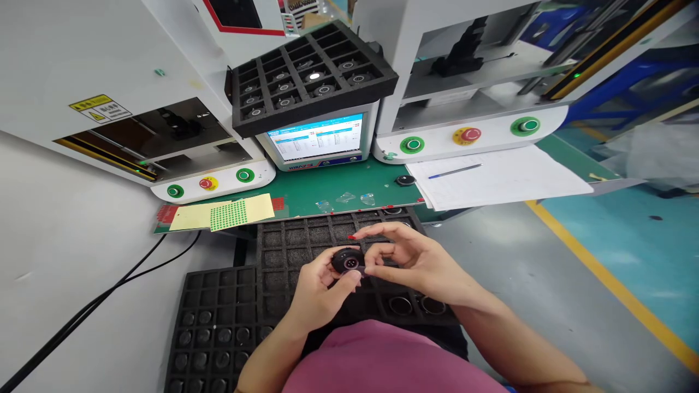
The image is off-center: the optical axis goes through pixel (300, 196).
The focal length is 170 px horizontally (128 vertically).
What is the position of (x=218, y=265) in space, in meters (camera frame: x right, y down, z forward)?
(-0.412, 0.455, 0.872)

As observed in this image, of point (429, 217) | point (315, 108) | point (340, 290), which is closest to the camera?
point (340, 290)

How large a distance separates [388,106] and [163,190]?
725 millimetres

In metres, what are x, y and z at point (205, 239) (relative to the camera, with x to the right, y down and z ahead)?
(-0.448, 0.264, 0.824)

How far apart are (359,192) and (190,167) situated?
21.80 inches

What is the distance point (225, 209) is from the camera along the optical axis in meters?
0.566

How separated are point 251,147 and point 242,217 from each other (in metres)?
0.269

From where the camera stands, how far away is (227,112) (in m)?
0.362

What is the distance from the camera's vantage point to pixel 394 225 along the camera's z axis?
19.9 cm

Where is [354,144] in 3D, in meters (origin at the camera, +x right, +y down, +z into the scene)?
(0.141, -0.184, 0.462)

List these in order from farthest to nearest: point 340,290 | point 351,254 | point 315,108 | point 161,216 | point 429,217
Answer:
point 429,217
point 161,216
point 315,108
point 351,254
point 340,290

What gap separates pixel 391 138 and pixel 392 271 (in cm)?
44.5

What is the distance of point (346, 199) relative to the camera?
47.9cm

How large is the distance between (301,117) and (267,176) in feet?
0.874

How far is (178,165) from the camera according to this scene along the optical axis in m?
0.589

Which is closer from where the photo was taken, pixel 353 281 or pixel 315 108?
pixel 353 281

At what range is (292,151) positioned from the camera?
47.8cm

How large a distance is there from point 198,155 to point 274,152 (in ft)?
0.954

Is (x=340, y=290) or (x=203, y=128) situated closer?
(x=340, y=290)

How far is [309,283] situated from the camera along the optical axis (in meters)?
0.200

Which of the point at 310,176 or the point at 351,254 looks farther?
the point at 310,176

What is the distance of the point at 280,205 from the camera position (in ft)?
1.703

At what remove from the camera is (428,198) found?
1.425ft
